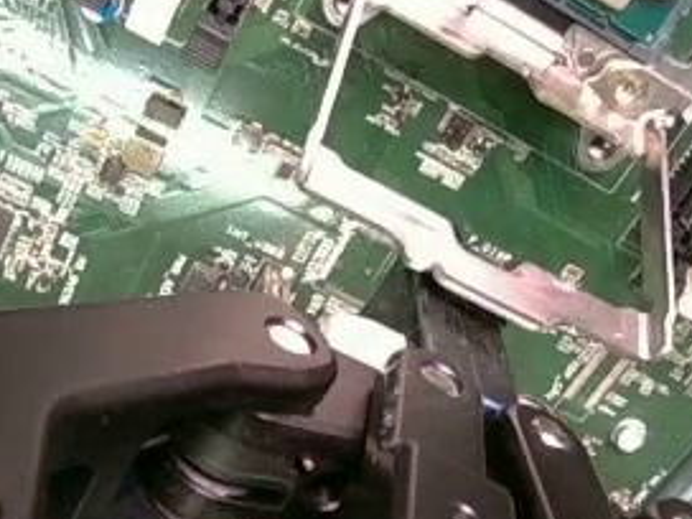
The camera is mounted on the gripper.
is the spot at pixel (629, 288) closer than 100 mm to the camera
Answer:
no
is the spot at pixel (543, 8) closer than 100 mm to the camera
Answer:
no
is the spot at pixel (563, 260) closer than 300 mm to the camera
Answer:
yes
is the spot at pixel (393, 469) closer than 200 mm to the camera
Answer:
yes
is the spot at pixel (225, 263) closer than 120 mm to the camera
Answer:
no
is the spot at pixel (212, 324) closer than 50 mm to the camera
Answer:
no
